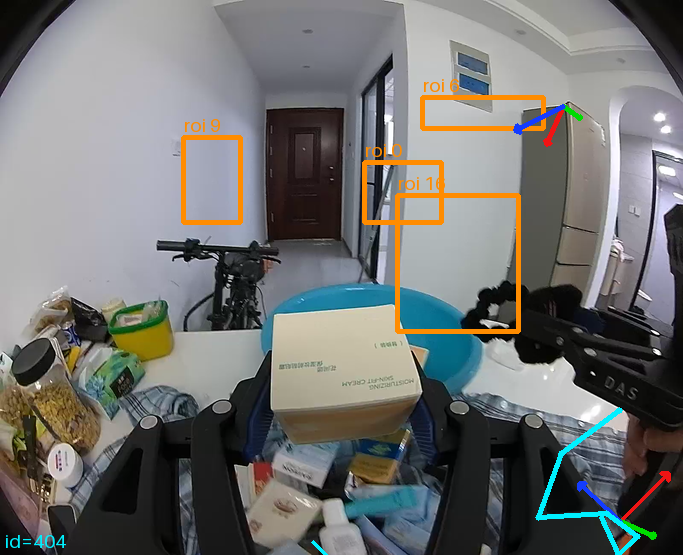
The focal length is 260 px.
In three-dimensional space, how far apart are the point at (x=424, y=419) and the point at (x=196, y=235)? Straight-line distance, the point at (x=424, y=419) to the point at (x=196, y=235): 160.0 centimetres.
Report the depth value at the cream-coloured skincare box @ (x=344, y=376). The camera sees the cream-coloured skincare box @ (x=344, y=376) at a depth of 8.1 centimetres.
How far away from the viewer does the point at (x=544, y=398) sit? By my estimate, the point at (x=544, y=398) is 33.4 centimetres from the camera.
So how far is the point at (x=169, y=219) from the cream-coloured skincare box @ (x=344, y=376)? The point at (x=169, y=219) and the cream-coloured skincare box @ (x=344, y=376) are 129.1 centimetres apart.
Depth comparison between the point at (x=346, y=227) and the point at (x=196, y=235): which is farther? Out of the point at (x=346, y=227) and the point at (x=196, y=235), the one further from the camera is the point at (x=346, y=227).
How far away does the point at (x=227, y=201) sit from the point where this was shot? The distance between the camera and the point at (x=227, y=201) comes out to 193.0 centimetres.
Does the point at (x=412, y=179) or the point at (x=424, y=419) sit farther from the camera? Measured from the camera, the farther of the point at (x=412, y=179) and the point at (x=424, y=419) is the point at (x=412, y=179).
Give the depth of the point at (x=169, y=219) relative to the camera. The point at (x=169, y=219) lies at roughly 101.8 centimetres from the camera.
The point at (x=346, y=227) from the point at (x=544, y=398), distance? The real-world distance between the point at (x=346, y=227) and the point at (x=544, y=398) is approximately 370.5 centimetres.
